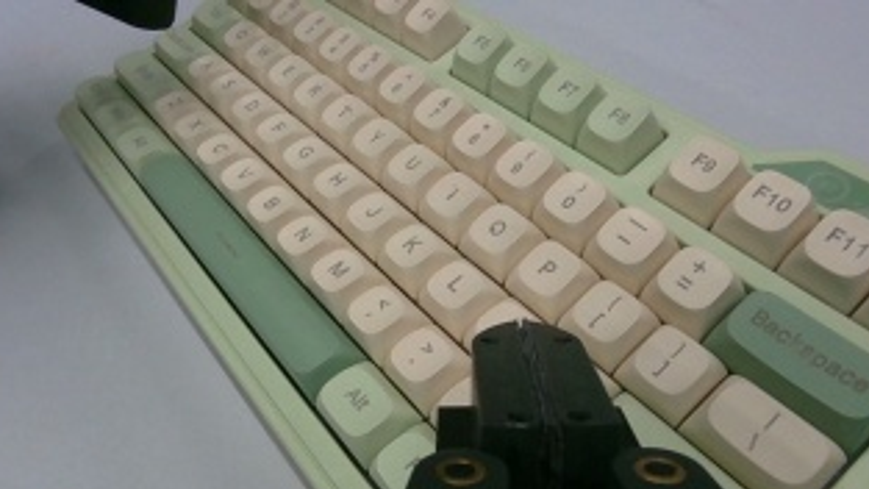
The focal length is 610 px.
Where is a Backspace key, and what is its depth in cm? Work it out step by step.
Location: (803, 365)
Edge pixels: (782, 402), (833, 332)
Apparent size = sqrt((833 - 782)**2 + (402 - 332)**2) = 87 px
True size ~ 1.8 cm
Depth = focal length * true size / apparent size = 610 * 1.8 / 87 = 12.6 cm
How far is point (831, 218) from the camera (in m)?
0.133
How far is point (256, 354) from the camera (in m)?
0.162
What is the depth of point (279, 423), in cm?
15.2
